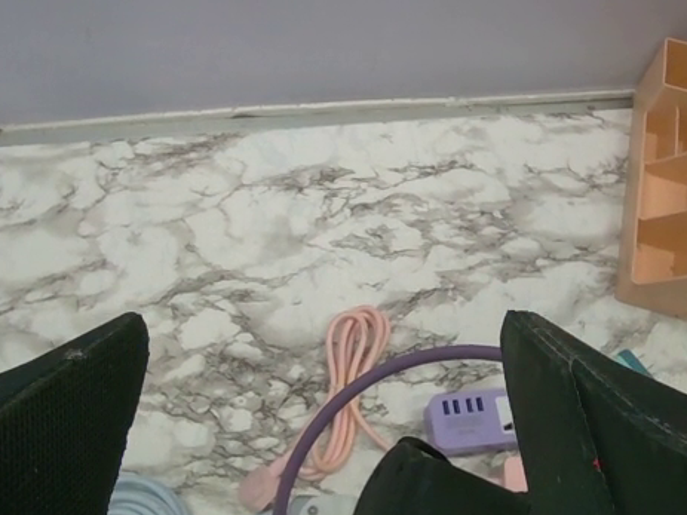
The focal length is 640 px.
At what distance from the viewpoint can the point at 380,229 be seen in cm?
70.5

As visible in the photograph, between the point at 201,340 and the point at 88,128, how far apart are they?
0.310 meters

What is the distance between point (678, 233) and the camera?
670mm

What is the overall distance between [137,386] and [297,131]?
0.648m

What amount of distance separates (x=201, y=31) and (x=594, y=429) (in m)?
0.665

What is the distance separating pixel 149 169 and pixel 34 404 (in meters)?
0.668

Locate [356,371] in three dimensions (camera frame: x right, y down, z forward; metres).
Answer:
(0.013, 0.107, 0.608)

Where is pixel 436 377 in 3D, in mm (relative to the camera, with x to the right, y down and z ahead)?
(91, 116, 624)

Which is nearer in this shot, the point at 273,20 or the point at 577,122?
the point at 273,20

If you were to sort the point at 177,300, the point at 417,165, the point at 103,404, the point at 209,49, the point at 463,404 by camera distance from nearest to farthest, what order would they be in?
the point at 103,404
the point at 463,404
the point at 177,300
the point at 209,49
the point at 417,165

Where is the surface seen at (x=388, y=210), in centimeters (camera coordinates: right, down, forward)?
(5.0, -5.3, 71.8)

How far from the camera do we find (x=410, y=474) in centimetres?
27.5

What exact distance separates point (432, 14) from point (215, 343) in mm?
417

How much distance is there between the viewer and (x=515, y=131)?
30.89 inches

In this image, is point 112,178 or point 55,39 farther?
point 112,178

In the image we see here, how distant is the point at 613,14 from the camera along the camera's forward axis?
72.3 cm

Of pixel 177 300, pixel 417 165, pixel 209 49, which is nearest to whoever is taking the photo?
pixel 177 300

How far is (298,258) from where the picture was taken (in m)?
0.681

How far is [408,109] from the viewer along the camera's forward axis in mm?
794

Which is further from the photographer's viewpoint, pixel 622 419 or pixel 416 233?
pixel 416 233

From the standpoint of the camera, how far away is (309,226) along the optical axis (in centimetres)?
70.2

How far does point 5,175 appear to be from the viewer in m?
0.714

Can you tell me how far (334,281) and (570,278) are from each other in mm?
254
